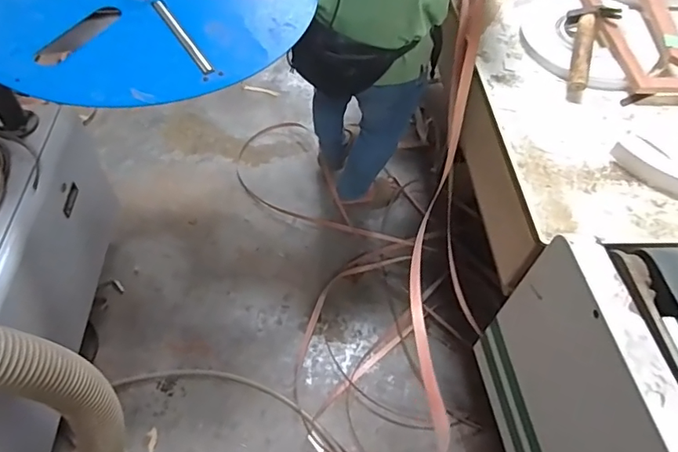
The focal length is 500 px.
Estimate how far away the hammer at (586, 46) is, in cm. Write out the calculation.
Opposite edges: (615, 8), (571, 100)
Real size across the view ≈ 22.3 cm
Size in pixels = √((615 - 571)² + (100 - 8)²) = 102 px
Distance from the camera = focal length · real size / size in pixels = 500 · 22.3 / 102 = 109.3 cm
